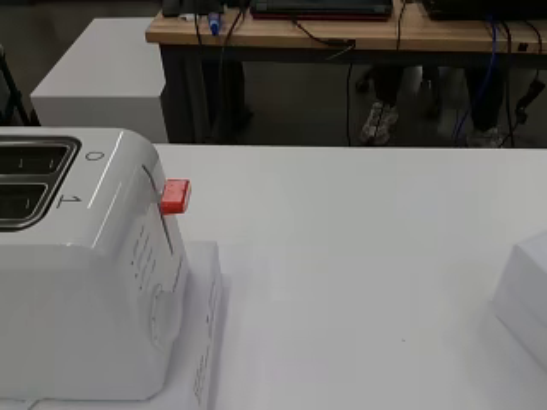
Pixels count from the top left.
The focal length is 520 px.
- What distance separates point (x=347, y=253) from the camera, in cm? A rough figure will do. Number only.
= 64
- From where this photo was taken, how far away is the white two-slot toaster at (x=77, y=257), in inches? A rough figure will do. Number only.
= 13
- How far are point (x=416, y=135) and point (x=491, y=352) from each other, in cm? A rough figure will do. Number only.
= 178
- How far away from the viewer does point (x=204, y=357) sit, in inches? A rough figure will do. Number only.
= 20
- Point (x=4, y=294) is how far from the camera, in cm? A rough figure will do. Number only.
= 35
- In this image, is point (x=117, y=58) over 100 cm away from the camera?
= Yes
